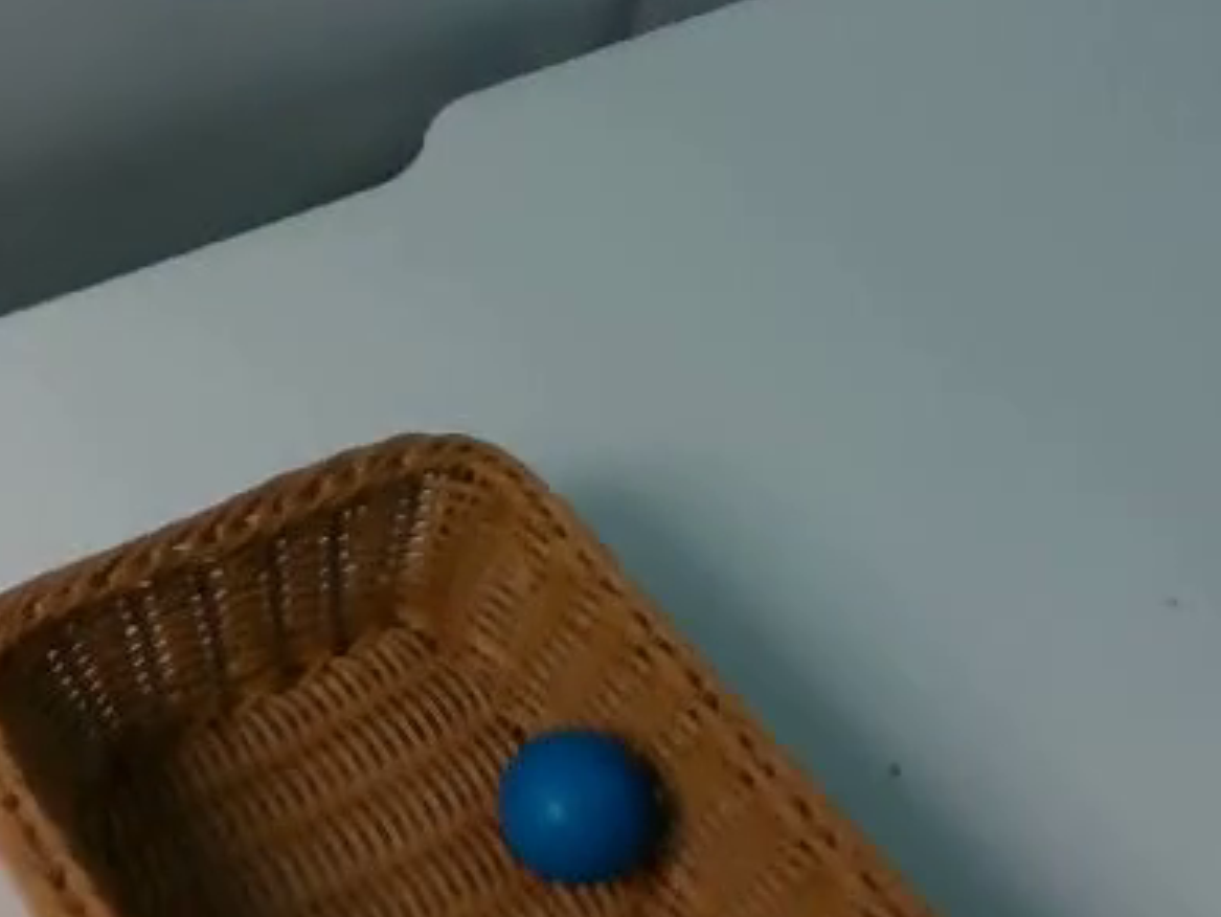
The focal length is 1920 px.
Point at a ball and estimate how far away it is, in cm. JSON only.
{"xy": [579, 805], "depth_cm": 54.4}
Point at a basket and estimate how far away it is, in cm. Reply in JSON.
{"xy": [177, 563], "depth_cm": 54.7}
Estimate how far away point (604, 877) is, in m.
0.553
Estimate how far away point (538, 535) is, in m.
0.583
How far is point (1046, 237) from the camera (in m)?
0.809
